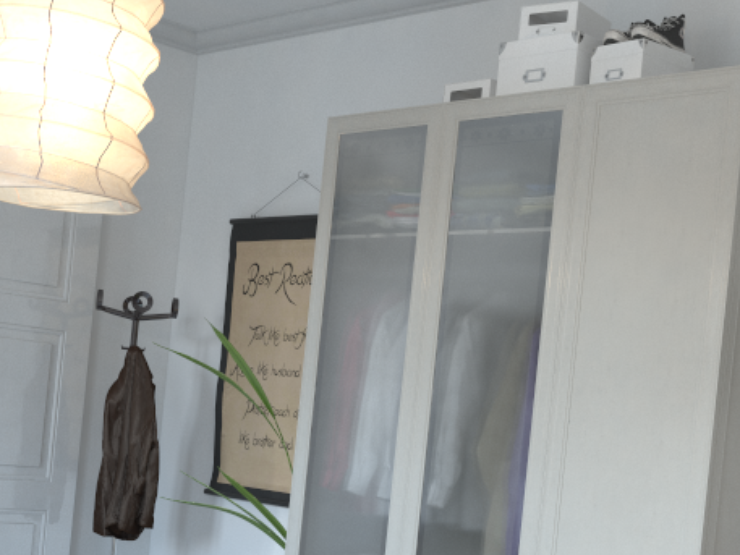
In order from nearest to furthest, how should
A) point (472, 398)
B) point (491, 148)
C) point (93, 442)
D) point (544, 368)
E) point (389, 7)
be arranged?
point (544, 368), point (389, 7), point (93, 442), point (472, 398), point (491, 148)

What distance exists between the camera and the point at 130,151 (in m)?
2.63

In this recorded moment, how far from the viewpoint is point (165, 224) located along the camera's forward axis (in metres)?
6.15

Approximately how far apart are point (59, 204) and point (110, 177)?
10.1 inches

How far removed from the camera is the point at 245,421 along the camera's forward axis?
18.7ft

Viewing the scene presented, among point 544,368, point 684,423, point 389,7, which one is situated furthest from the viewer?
point 389,7

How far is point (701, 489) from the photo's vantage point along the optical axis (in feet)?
11.4

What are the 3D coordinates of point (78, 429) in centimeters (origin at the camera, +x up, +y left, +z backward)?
(-61, 117, -570)

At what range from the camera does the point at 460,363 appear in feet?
21.1

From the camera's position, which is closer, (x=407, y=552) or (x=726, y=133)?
(x=726, y=133)

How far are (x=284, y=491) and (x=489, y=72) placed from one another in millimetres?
1737

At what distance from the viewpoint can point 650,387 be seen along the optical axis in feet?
11.9

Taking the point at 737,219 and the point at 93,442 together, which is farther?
the point at 93,442

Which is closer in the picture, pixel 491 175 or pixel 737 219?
pixel 737 219

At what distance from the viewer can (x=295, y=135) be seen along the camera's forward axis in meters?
5.78

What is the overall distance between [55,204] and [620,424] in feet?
5.23

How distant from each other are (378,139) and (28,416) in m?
2.74

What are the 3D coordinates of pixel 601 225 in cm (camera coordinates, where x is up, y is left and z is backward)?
(13, -59, -380)

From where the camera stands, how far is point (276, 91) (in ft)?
19.3

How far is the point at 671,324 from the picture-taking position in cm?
361

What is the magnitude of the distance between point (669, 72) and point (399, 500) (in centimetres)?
140

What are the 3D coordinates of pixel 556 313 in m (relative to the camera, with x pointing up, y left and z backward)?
(-0.10, -0.49, -3.85)

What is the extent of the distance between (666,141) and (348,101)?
6.83 feet
